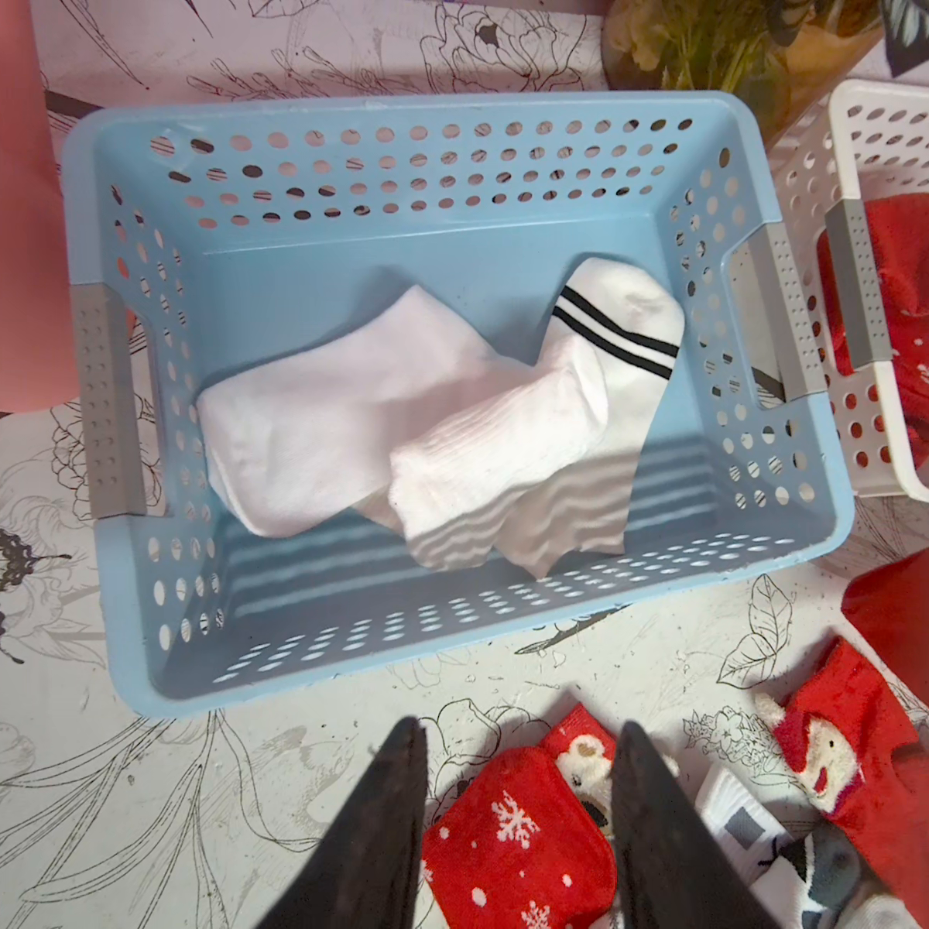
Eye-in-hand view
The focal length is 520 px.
1. Which sideways direction, right or left, would not bring the gripper nearer to the plain white sock located at (307, 420) as the camera sees it?
right
2. To set a cup at the far right of the pair in the image, next to which object should it go, the plain white sock located at (307, 420) or the red snowflake sock located at (519, 856)?
the red snowflake sock
3. If this photo were printed on thin paper and viewed from the printed side, on which side would the blue basket located at (255, 221) be: right or left?
left
4. If this picture were projected onto a translucent screen, which side would the blue basket located at (255, 221) be on for someone watching from behind it: left or right?
right
